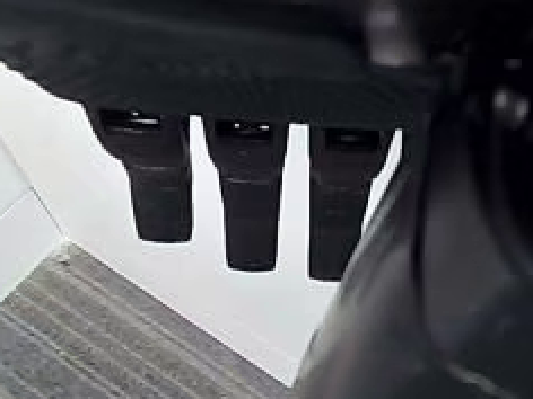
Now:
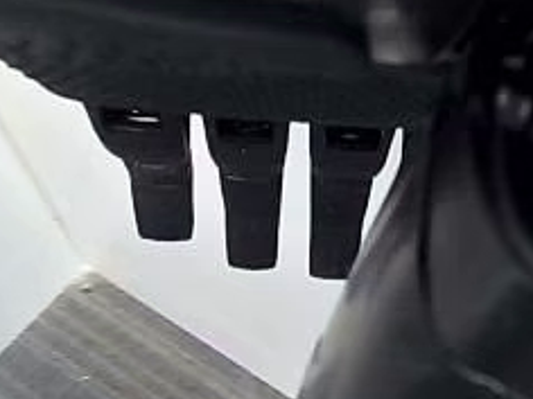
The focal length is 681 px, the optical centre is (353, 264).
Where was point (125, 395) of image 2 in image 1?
[101, 373]
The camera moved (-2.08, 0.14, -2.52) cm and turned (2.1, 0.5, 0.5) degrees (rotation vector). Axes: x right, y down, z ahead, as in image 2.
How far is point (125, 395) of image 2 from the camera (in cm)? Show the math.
Same point in image 1: (101, 373)
Lens distortion: small
Corrected for the turn = (101, 373) rotated by (-2.1, -0.5, -0.5) degrees = (94, 401)
Parallax in x = 94 - 125 = -31 px
Pixels from centre = 94 - 353 = -259 px
Depth = (focal length * move right - pixels from centre * move ahead) / parallax = (681 * (-2.08) - (-259) * (-2.52)) / (-31) = (-1416.48 - 652.68) / (-31) = -2069.16 / (-31) = 66.7 cm
